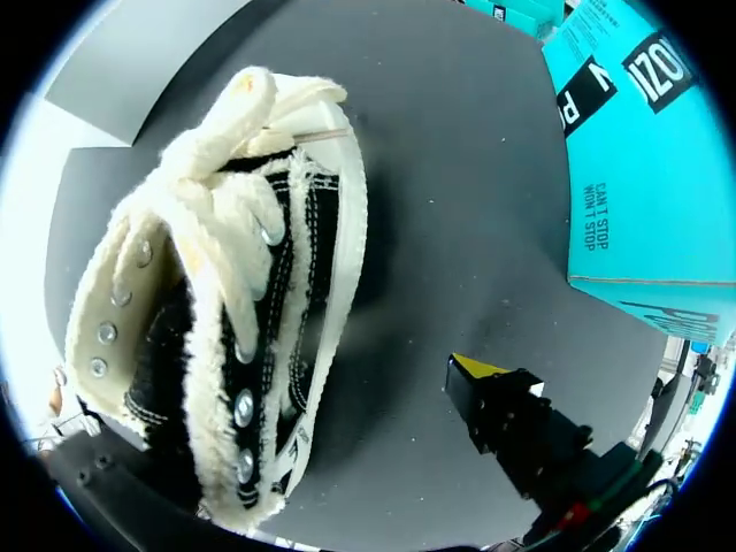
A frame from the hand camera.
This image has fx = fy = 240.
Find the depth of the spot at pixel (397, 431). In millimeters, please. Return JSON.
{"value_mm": 130}

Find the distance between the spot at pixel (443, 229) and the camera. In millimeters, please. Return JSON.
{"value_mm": 130}

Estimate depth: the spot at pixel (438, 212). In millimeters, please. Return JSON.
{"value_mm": 130}

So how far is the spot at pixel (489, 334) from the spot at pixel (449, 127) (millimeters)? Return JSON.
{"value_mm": 133}

